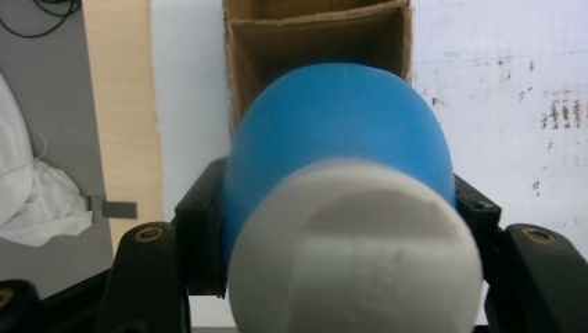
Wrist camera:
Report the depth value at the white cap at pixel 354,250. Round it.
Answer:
0.05 m.
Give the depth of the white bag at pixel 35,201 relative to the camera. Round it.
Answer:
1.06 m.
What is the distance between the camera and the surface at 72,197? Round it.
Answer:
1.08 m.
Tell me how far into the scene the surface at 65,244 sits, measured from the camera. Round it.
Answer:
1.14 m.
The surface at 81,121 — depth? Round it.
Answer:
1.07 m.
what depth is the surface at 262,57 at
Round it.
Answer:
0.23 m.
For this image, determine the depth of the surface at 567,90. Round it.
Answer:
0.31 m.
